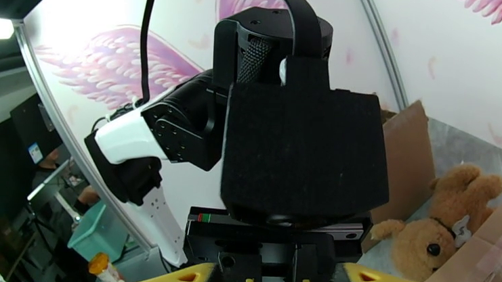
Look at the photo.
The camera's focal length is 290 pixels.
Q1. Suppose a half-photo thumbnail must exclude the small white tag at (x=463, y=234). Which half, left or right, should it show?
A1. Left.

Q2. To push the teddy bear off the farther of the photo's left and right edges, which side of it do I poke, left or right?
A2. Right.

